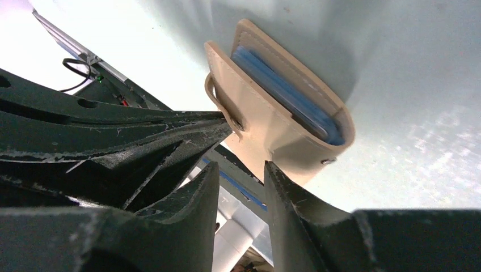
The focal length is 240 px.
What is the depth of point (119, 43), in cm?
25.3
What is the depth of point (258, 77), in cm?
11.1
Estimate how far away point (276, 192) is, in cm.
9.5
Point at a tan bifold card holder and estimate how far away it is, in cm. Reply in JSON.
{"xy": [269, 138], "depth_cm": 12.8}
